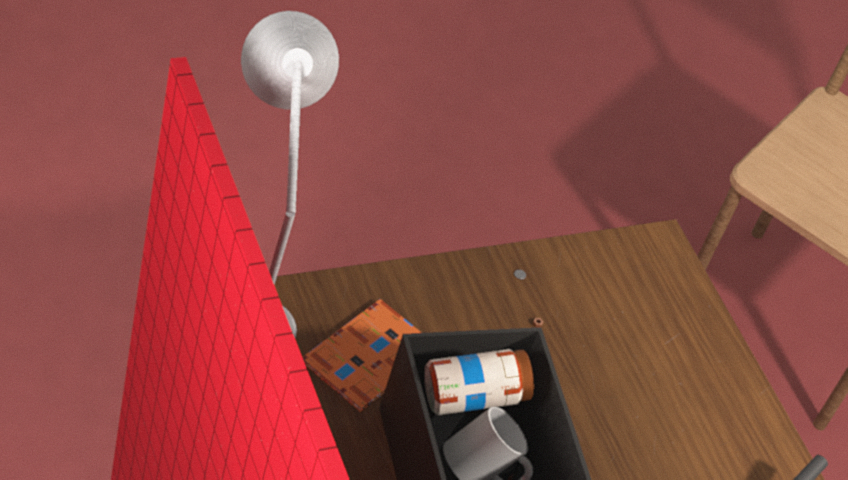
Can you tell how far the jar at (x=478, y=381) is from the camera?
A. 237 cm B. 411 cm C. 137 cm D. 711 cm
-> A
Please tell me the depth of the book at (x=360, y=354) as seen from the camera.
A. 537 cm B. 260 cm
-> B
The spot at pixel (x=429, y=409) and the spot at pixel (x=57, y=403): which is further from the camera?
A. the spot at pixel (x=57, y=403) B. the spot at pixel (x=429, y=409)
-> A
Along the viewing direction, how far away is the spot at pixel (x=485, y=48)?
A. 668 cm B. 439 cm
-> B
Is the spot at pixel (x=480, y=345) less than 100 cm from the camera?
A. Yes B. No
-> B
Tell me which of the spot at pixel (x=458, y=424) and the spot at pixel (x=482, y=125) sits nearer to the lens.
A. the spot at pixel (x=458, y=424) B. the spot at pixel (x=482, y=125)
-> A
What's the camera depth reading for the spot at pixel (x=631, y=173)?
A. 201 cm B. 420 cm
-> B
